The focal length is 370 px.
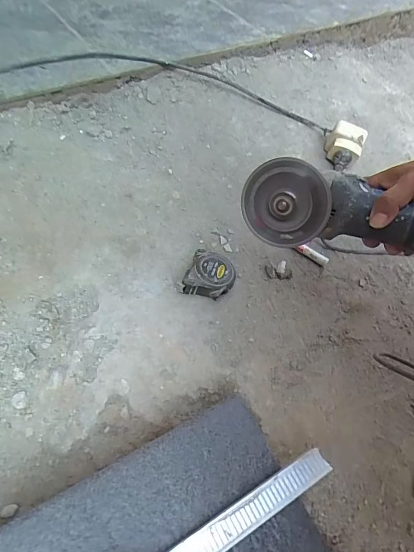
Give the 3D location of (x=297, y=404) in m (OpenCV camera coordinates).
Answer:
(0.125, 0.177, 0.507)

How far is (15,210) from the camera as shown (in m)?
0.578

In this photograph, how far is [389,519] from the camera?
459mm

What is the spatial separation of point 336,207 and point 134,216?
34.7 cm

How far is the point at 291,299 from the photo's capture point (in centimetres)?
59.8

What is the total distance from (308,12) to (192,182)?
66.1cm

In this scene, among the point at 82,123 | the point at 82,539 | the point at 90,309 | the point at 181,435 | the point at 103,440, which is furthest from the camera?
the point at 82,123

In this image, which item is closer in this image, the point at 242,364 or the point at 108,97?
the point at 242,364

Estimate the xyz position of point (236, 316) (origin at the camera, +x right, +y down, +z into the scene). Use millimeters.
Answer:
(44, 61, 557)

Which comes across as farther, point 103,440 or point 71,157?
point 71,157

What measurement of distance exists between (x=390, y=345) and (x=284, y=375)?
0.664 ft

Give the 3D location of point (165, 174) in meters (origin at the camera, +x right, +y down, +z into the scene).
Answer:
(-0.078, -0.190, 0.688)

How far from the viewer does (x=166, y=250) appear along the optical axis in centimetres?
59.3

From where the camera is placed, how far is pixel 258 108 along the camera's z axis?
0.792m

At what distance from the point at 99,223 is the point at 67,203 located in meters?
0.068

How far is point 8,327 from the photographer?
1.594 ft

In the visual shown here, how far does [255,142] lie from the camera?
749 mm

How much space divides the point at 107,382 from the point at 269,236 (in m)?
0.271

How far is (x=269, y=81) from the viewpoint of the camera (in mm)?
837

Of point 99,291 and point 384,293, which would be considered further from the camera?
point 384,293

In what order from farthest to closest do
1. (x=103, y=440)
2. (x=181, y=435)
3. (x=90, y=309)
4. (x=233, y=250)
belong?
(x=233, y=250), (x=90, y=309), (x=103, y=440), (x=181, y=435)

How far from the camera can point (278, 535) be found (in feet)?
1.172
